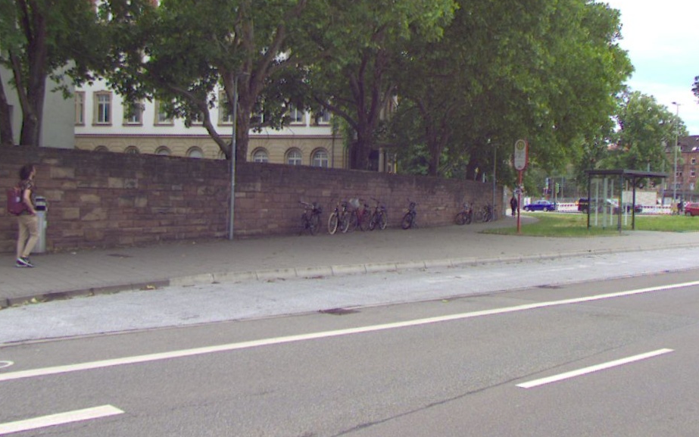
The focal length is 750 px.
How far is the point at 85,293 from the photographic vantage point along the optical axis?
456 inches

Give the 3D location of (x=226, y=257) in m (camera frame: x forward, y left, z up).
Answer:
(16.36, 2.71, -0.81)

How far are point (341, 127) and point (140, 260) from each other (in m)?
38.4

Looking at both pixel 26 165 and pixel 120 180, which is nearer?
pixel 26 165

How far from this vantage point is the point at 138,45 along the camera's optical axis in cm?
1913

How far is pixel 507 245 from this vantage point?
22.5 metres

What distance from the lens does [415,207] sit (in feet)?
108

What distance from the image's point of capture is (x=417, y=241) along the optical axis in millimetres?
22762

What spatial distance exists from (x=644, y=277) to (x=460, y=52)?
9.03 metres

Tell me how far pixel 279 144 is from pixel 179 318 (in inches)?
2072

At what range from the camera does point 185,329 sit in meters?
9.22

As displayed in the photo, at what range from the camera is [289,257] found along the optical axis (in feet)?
55.0

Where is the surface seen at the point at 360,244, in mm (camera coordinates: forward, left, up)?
(20877, -253, -689)

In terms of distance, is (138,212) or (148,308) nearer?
(148,308)

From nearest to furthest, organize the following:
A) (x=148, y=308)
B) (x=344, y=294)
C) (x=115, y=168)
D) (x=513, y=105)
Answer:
(x=148, y=308) < (x=344, y=294) < (x=115, y=168) < (x=513, y=105)

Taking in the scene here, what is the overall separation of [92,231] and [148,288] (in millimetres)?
5478

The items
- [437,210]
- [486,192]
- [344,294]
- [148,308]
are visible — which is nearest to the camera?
[148,308]

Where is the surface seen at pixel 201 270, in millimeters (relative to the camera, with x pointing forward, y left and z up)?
(13878, 2794, -937)

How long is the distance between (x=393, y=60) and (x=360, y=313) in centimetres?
2368

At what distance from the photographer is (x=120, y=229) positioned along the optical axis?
17.9 meters

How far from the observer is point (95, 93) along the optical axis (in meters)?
64.4

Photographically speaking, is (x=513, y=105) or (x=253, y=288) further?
(x=513, y=105)

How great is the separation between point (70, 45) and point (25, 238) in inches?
289
